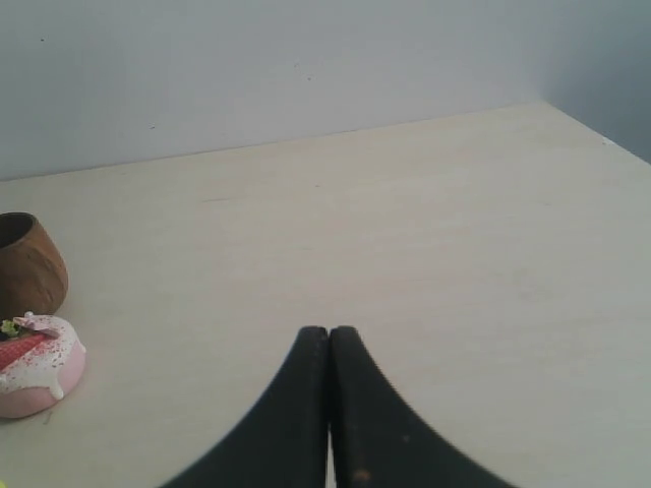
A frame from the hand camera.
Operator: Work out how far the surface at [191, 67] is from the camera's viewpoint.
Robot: 610 mm from the camera.
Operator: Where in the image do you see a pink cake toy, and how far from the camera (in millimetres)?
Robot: [33, 364], 318 mm
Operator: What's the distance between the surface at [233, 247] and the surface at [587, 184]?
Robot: Close to 360 mm.
